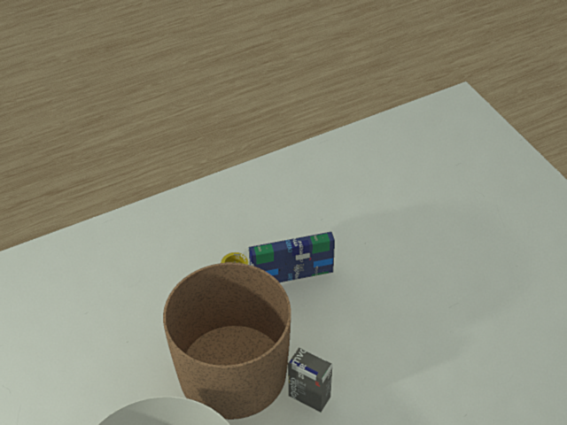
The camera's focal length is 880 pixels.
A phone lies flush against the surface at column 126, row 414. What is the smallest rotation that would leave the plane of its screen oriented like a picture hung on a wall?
9 degrees

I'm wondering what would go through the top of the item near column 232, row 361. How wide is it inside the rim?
124 millimeters

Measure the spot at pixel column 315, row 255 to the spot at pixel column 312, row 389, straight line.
178 millimeters

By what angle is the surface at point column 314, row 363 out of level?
0 degrees

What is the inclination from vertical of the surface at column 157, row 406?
9 degrees

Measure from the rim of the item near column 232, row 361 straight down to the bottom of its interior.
107 millimeters

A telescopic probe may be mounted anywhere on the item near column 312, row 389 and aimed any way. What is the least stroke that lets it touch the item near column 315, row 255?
135 millimeters

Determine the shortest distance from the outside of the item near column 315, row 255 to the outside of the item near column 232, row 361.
52 millimeters

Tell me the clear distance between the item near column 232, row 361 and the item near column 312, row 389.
6 millimeters

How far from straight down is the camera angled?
42 degrees

